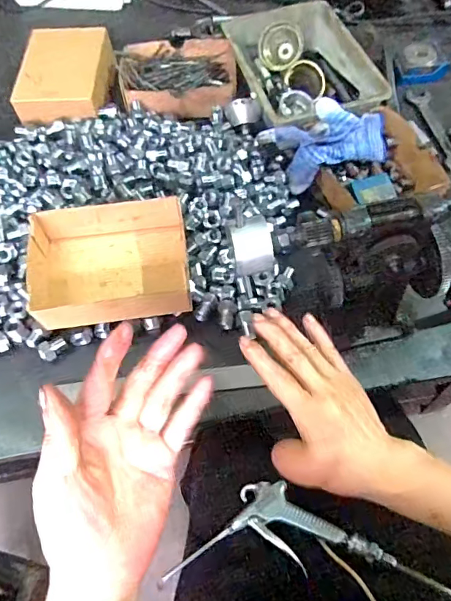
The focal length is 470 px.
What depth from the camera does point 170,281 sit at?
1.649 feet

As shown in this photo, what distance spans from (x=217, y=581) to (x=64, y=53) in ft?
2.42

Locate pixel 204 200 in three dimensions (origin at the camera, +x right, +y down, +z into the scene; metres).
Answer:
(-0.025, -0.123, 0.570)

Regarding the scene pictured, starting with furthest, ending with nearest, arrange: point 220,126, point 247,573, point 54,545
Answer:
point 220,126
point 247,573
point 54,545

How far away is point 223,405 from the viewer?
63.3 cm

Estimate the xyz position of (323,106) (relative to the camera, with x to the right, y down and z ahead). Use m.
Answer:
(0.122, -0.241, 0.580)

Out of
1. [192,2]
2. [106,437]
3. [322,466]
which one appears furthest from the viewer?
[192,2]

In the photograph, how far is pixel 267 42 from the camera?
73.3 centimetres

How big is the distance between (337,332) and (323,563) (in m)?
0.25

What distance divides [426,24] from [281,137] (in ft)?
1.49

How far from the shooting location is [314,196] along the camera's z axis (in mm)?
619

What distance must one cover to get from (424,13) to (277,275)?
25.87 inches

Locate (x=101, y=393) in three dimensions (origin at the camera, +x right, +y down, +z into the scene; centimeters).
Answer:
(-7.7, 5.8, 29.2)

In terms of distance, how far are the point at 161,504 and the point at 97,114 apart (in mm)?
569

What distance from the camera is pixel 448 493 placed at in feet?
1.15

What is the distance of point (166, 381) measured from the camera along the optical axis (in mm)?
297

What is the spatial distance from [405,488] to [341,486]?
48 mm

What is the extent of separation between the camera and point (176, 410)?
30.5cm

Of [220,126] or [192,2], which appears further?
[192,2]

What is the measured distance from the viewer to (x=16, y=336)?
50.8 centimetres

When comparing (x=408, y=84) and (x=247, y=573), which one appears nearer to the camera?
(x=247, y=573)

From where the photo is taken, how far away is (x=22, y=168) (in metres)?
0.63

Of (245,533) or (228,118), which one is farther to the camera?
(228,118)
